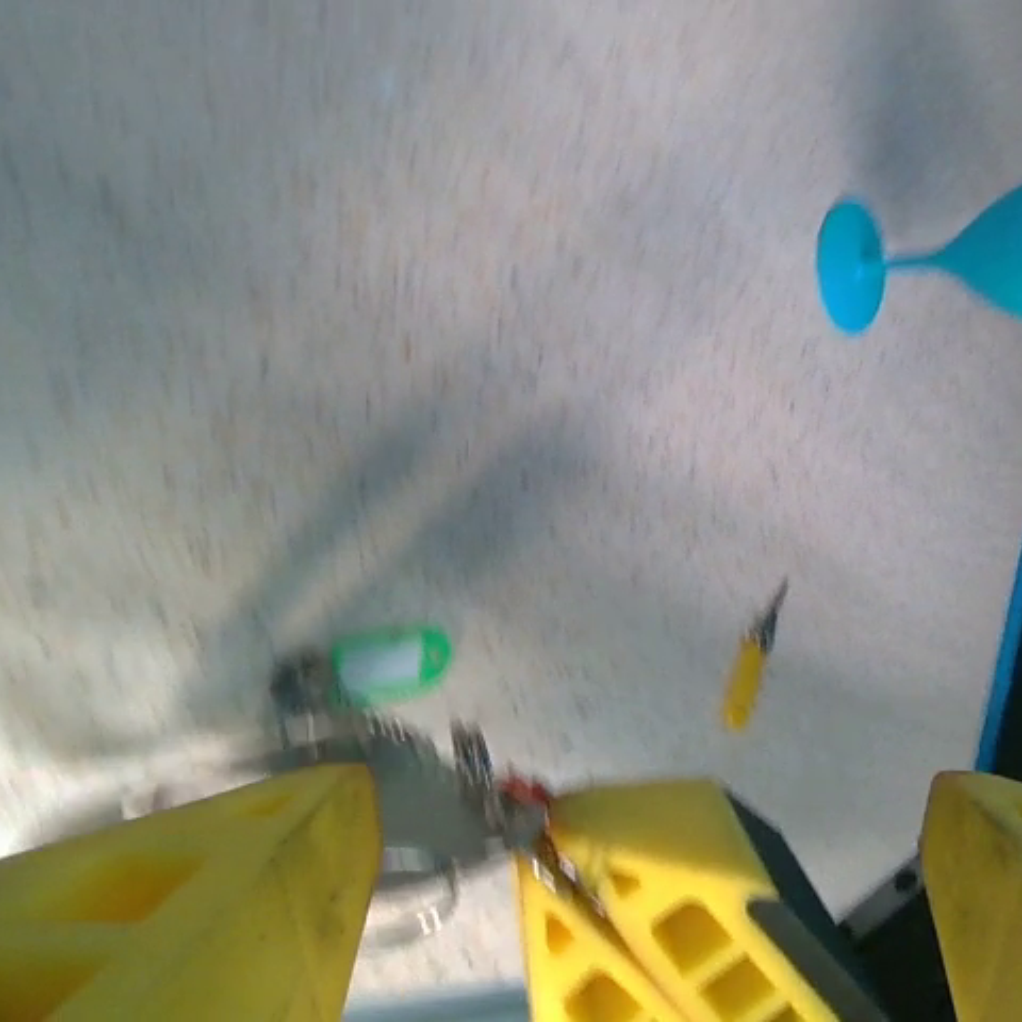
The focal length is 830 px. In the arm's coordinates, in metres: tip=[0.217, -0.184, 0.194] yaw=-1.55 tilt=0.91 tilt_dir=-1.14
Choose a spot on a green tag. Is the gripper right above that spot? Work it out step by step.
Green tag: at (388, 663)
Where the gripper would land: (114, 572)
Offset right in the image: about 0.077 m
Offset up in the image: about -0.044 m
Image right, in the arm's axes = (cos(yaw), sin(yaw)) = (cos(-1.55), sin(-1.55)) = (0.021, -1.000)
Image up, in the arm's axes = (-sin(yaw), cos(yaw)) = (1.000, 0.021)
Move = offset right * image right + offset up * image up = 0.077 * (0.021, -1.000) + (-0.044) * (1.000, 0.021) = (-0.042, -0.078) m
New position = tip + move = (0.217, -0.184) + (-0.042, -0.078) = (0.175, -0.262) m
Length of the move = sqrt((-0.042)^2 + (-0.078)^2) = 0.089 m
Lined up (within 0.02 m)? 0.089 >= 0.02, so no
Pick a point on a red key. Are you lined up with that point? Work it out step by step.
Red key: at (522, 799)
Where the gripper would land: (114, 572)
Offset right in the image: about 0.022 m
Offset up in the image: about -0.024 m
Image right, in the arm's axes = (cos(yaw), sin(yaw)) = (cos(-1.55), sin(-1.55)) = (0.021, -1.000)
Image up, in the arm's axes = (-sin(yaw), cos(yaw)) = (1.000, 0.021)
Move = offset right * image right + offset up * image up = 0.022 * (0.021, -1.000) + (-0.024) * (1.000, 0.021) = (-0.024, -0.023) m
New position = tip + move = (0.217, -0.184) + (-0.024, -0.023) = (0.193, -0.207) m
Length of the move = sqrt((-0.024)^2 + (-0.023)^2) = 0.033 m
Lined up (within 0.02 m)? 0.033 >= 0.02, so no
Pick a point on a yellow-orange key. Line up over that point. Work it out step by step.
Yellow-orange key: at (746, 682)
Where the gripper would land: (114, 572)
Offset right in the image: about 0.277 m
Offset up in the image: about -0.104 m
Image right, in the arm's axes = (cos(yaw), sin(yaw)) = (cos(-1.55), sin(-1.55)) = (0.021, -1.000)
Image up, in the arm's axes = (-sin(yaw), cos(yaw)) = (1.000, 0.021)
Move = offset right * image right + offset up * image up = 0.277 * (0.021, -1.000) + (-0.104) * (1.000, 0.021) = (-0.098, -0.279) m
New position = tip + move = (0.217, -0.184) + (-0.098, -0.279) = (0.119, -0.463) m
Length of the move = sqrt((-0.098)^2 + (-0.279)^2) = 0.296 m
Lined up before the move (within 0.02 m)? 0.296 >= 0.02, so no
